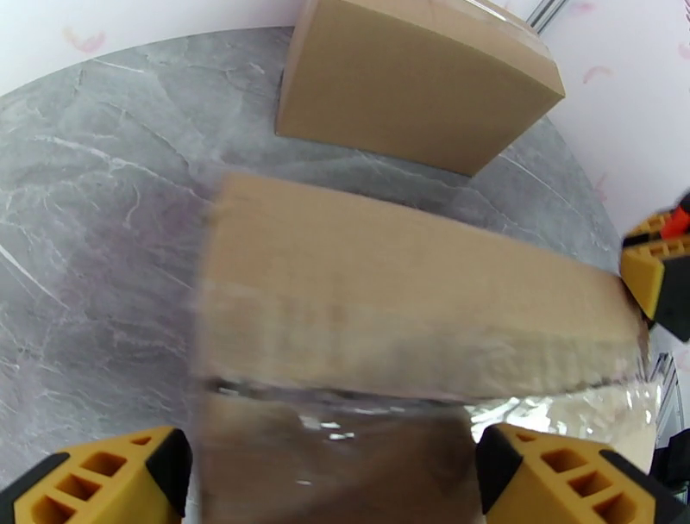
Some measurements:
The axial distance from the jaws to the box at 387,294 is 32 millimetres.
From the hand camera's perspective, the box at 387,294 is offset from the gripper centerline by 30 millimetres up.
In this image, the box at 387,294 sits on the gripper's right.
